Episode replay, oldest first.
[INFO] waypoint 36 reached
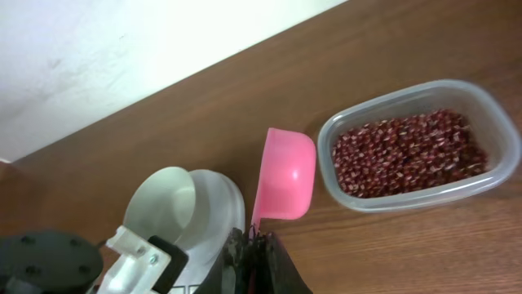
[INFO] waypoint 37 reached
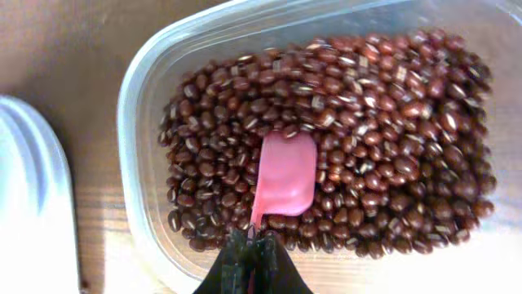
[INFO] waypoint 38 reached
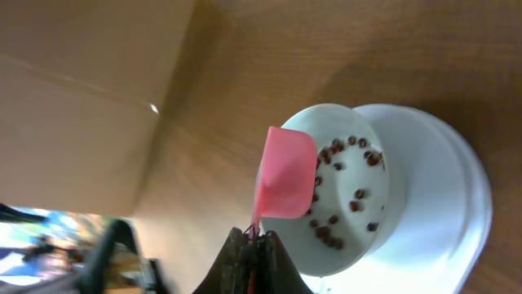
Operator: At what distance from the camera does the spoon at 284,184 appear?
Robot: 11.3 cm
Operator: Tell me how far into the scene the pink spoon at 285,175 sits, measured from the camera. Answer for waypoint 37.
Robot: 11.2 cm
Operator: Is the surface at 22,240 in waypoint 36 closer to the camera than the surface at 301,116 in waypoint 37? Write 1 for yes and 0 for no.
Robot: 0
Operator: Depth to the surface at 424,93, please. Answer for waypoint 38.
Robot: 22.3 cm
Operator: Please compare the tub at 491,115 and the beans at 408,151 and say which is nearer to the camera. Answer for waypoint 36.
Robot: the tub
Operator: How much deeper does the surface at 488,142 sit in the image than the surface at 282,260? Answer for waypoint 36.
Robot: 16.6 cm
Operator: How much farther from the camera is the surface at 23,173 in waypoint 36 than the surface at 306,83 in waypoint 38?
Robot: 44.5 cm
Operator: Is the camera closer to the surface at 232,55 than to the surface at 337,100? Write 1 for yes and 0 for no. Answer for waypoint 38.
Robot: 0
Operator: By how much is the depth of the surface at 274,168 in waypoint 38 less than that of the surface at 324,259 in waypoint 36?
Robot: 18.6 cm
